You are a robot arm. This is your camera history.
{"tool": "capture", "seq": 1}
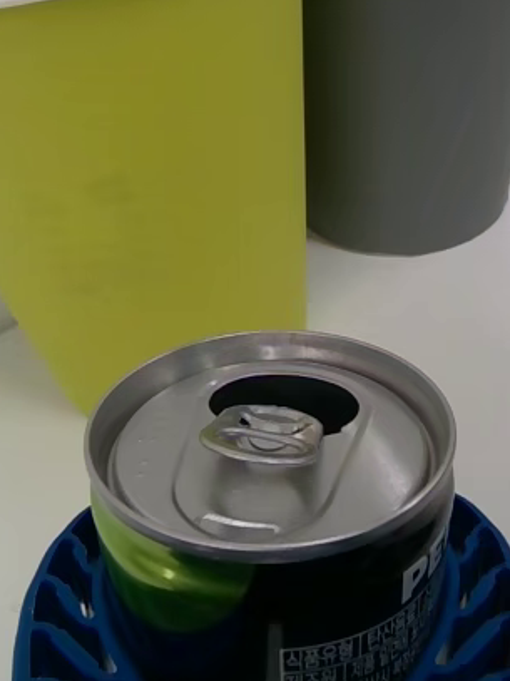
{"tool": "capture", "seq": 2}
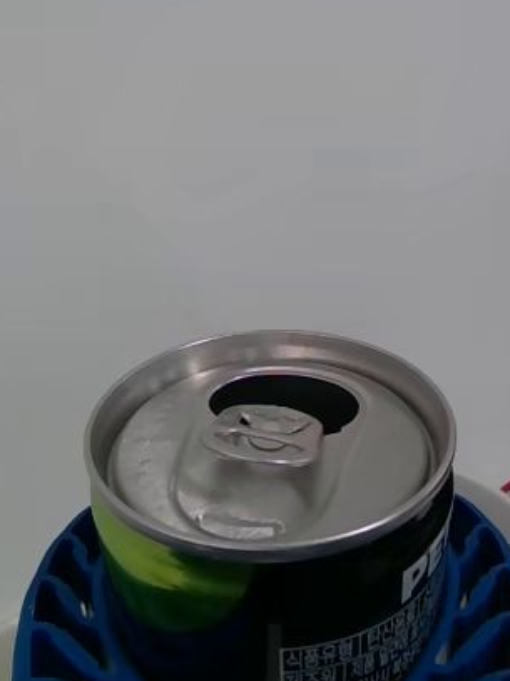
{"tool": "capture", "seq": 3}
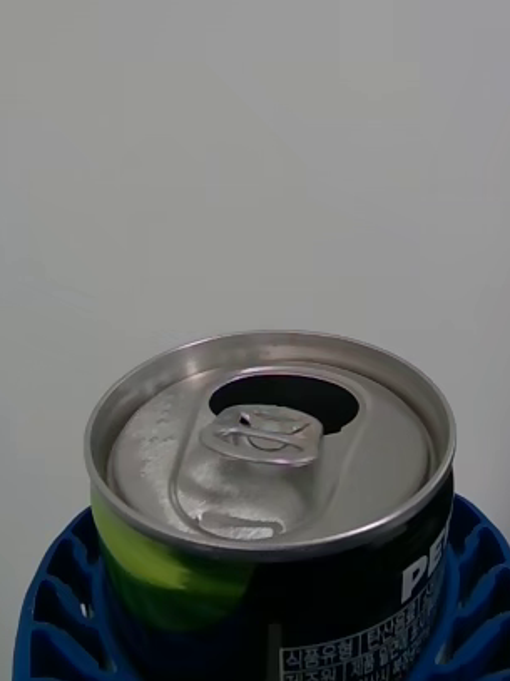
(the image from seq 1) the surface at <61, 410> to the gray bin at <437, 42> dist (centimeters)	29.7
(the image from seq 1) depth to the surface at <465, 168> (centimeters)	39.9
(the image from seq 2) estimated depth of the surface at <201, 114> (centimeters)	30.5
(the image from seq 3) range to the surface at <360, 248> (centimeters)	39.9
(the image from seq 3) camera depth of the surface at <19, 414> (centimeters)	29.1
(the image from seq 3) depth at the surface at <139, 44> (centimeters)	27.4
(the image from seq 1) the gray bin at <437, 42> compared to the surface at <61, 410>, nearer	gray bin at <437, 42>
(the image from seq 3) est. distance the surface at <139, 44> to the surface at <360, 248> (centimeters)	18.4
